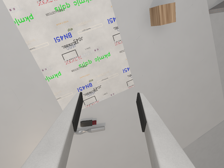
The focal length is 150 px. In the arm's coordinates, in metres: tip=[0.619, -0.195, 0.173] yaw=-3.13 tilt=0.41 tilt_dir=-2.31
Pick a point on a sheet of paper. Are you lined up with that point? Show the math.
Sheet of paper: at (74, 47)
Where the gripper would land: (84, 62)
Gap right in the picture ~ -0.022 m
Gap up in the picture ~ 0.037 m
Picture right, in the arm's axes = (cos(yaw), sin(yaw)) = (cos(-3.13), sin(-3.13)) = (-1.000, -0.012)
Picture up, in the arm's axes = (-sin(yaw), cos(yaw)) = (0.012, -1.000)
Move = gap right * picture right + gap up * picture up = -0.022 * (-1.000, -0.012) + 0.037 * (0.012, -1.000) = (0.022, -0.037) m
Goal = tip + move = (0.619, -0.195) + (0.022, -0.037) = (0.641, -0.232) m
Length of the move = sqrt(0.022**2 + (-0.037)**2) = 0.043 m
Lined up (within 0.02 m)? 0.043 >= 0.02, so no
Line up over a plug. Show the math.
Plug: at (88, 123)
Where the gripper would land: (84, 62)
Gap right in the picture ~ 0.001 m
Gap up in the picture ~ -0.171 m
Picture right, in the arm's axes = (cos(yaw), sin(yaw)) = (cos(-3.13), sin(-3.13)) = (-1.000, -0.012)
Picture up, in the arm's axes = (-sin(yaw), cos(yaw)) = (0.012, -1.000)
Move = gap right * picture right + gap up * picture up = 0.001 * (-1.000, -0.012) + (-0.171) * (0.012, -1.000) = (-0.003, 0.171) m
Goal = tip + move = (0.619, -0.195) + (-0.003, 0.171) = (0.616, -0.024) m
Length of the move = sqrt((-0.003)**2 + 0.171**2) = 0.171 m
Lined up before moving (within 0.02 m)? 0.171 >= 0.02, so no
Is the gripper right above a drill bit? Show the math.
Drill bit: at (90, 130)
Where the gripper would land: (84, 62)
Gap right in the picture ~ 0.007 m
Gap up in the picture ~ -0.195 m
Picture right, in the arm's axes = (cos(yaw), sin(yaw)) = (cos(-3.13), sin(-3.13)) = (-1.000, -0.012)
Picture up, in the arm's axes = (-sin(yaw), cos(yaw)) = (0.012, -1.000)
Move = gap right * picture right + gap up * picture up = 0.007 * (-1.000, -0.012) + (-0.195) * (0.012, -1.000) = (-0.009, 0.195) m
Goal = tip + move = (0.619, -0.195) + (-0.009, 0.195) = (0.610, 0.000) m
Length of the move = sqrt((-0.009)**2 + 0.195**2) = 0.195 m
Lined up (within 0.02 m)? 0.195 >= 0.02, so no
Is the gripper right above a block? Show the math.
Block: at (162, 14)
Where the gripper would land: (84, 62)
Gap right in the picture ~ 0.180 m
Gap up in the picture ~ 0.113 m
Picture right, in the arm's axes = (cos(yaw), sin(yaw)) = (cos(-3.13), sin(-3.13)) = (-1.000, -0.012)
Picture up, in the arm's axes = (-sin(yaw), cos(yaw)) = (0.012, -1.000)
Move = gap right * picture right + gap up * picture up = 0.180 * (-1.000, -0.012) + 0.113 * (0.012, -1.000) = (-0.179, -0.115) m
Goal = tip + move = (0.619, -0.195) + (-0.179, -0.115) = (0.440, -0.310) m
Length of the move = sqrt((-0.179)**2 + (-0.115)**2) = 0.213 m
Lined up (within 0.02 m)? 0.213 >= 0.02, so no
